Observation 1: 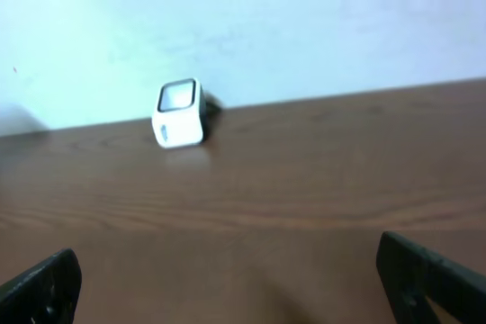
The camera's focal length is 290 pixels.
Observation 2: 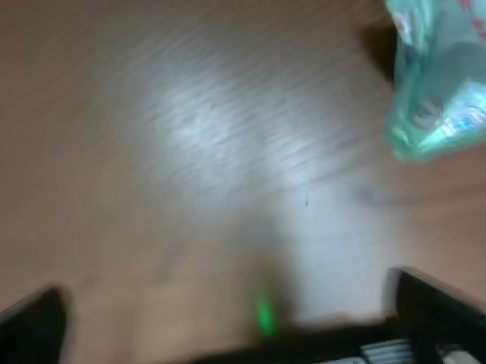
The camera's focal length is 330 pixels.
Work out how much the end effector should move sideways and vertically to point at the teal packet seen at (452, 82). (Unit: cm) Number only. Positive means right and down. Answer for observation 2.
8.0, -5.5

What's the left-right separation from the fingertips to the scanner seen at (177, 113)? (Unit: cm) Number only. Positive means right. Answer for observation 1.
-7.3

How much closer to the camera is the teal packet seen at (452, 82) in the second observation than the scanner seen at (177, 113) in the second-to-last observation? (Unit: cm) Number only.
37.7

